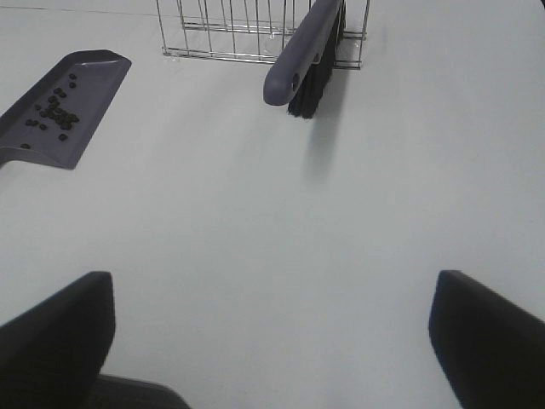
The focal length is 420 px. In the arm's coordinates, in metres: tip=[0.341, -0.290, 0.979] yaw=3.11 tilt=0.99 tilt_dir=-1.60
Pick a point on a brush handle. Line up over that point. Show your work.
Brush handle: at (303, 50)
Going straight down, the gripper lands: below the picture
Error right in the picture ≈ 0.035 m
Error up in the picture ≈ 0.309 m
Picture right, in the arm's axes = (cos(yaw), sin(yaw)) = (cos(3.11), sin(3.11)) = (-1.000, 0.032)
Picture up, in the arm's axes = (-sin(yaw), cos(yaw)) = (-0.032, -1.000)
Move = error right × picture right + error up × picture up = 0.035 × (-1.000, 0.032) + 0.309 × (-0.032, -1.000) = (-0.045, -0.308) m
Target = tip + move = (0.341, -0.290) + (-0.045, -0.308) = (0.296, -0.598) m
Distance to move = √((-0.045)² + (-0.308)²) = 0.311 m
Lined up already (within 0.02 m)? 0.311 ≥ 0.02, so no
